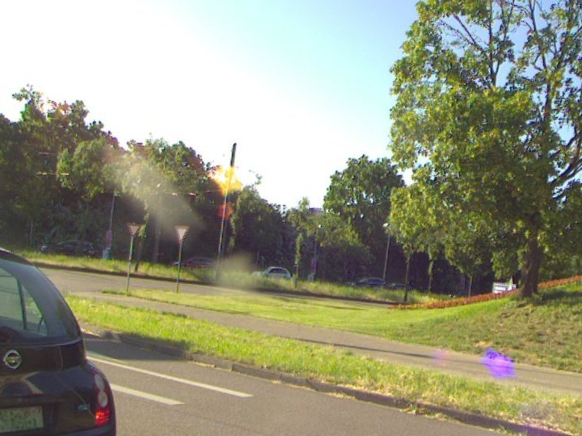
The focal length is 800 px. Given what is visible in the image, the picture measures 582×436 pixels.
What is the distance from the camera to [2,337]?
387 cm

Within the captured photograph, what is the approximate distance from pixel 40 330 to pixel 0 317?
33 centimetres

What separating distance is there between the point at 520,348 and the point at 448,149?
5.10m

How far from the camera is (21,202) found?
72.1 metres

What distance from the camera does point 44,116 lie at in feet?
254

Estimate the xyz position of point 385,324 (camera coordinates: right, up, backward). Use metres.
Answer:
(3.17, -3.43, -26.45)

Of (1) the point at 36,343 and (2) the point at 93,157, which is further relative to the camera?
(2) the point at 93,157

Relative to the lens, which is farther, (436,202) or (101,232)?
(101,232)

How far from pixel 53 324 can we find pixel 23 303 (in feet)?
0.63

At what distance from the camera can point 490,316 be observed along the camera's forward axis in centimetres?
2358

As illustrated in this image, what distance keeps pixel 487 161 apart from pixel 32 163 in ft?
221

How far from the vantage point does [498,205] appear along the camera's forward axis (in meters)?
21.7

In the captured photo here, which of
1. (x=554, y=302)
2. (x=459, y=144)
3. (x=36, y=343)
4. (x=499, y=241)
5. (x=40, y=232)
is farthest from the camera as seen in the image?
(x=40, y=232)

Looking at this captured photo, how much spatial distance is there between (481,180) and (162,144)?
28.2 m

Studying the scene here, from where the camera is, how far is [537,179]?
19.5m

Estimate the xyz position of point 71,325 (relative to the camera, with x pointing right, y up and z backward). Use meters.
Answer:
(-1.22, -0.59, -4.50)

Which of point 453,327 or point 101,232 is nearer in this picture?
point 453,327

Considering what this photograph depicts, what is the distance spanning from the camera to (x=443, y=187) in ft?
66.6

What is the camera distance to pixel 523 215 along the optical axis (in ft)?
71.5

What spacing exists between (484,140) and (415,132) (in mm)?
2601

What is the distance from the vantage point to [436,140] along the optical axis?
2340 centimetres

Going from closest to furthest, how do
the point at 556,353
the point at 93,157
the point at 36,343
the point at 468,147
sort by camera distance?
1. the point at 36,343
2. the point at 556,353
3. the point at 468,147
4. the point at 93,157

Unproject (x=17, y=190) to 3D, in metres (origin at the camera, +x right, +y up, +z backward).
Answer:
(-24.98, 2.25, -74.94)
